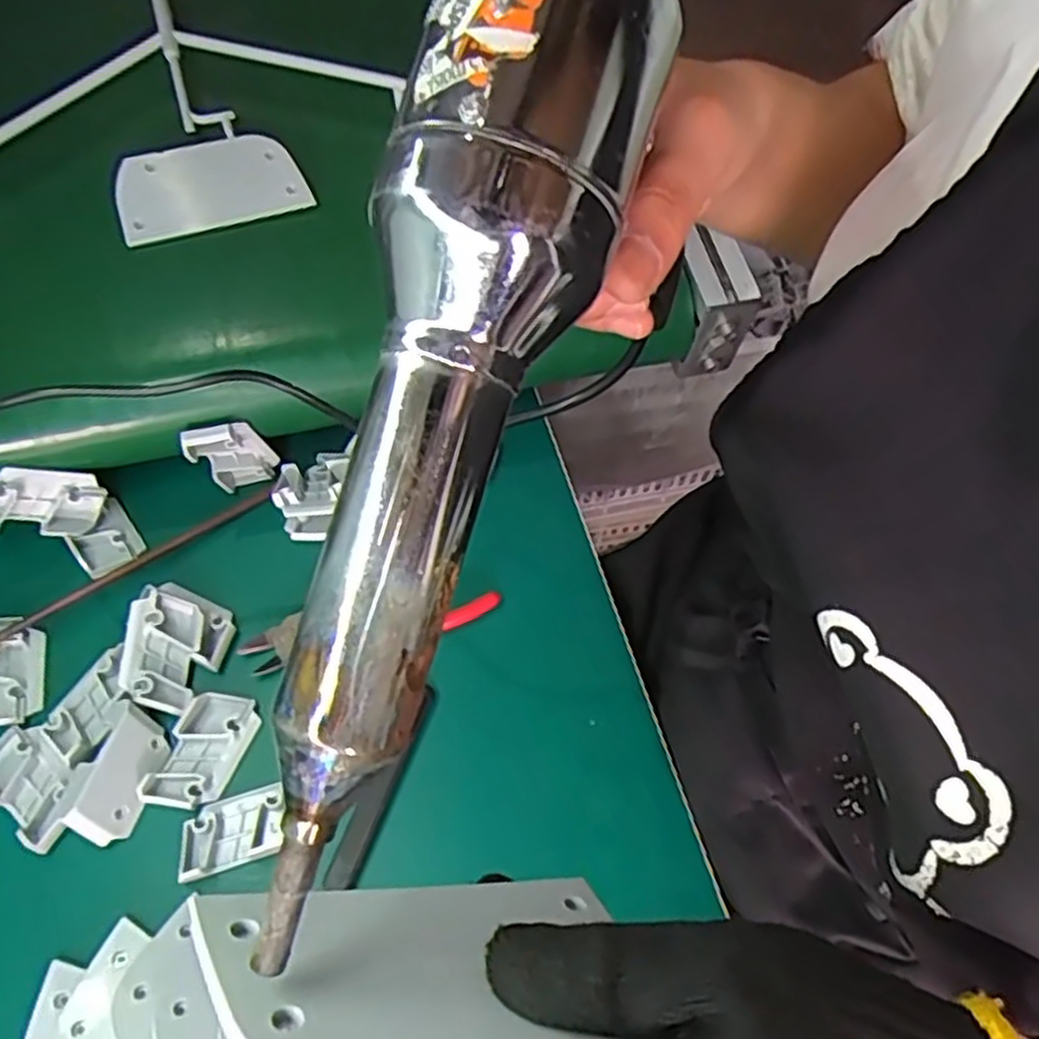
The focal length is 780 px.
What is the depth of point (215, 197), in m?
0.488
